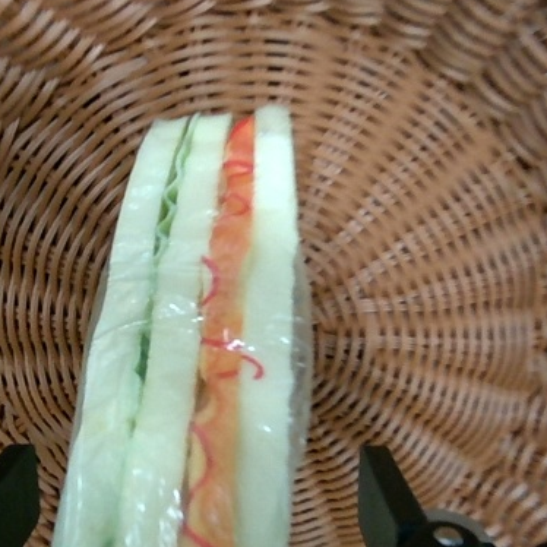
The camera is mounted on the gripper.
Tell me how to nudge the arm so it's aiming right at the basket at (x=490, y=211). Report lengths in inches. Roughly is fine.
Right by 4 inches and up by 3 inches
Determine, in the wrist camera frame, whether the TCP must shift up or down to point straight at the sandwich at (x=198, y=354).
Up
How far must I push the gripper forward so the fingertips line up with the basket at (x=490, y=211), in inches? Roughly is fine.
2 inches
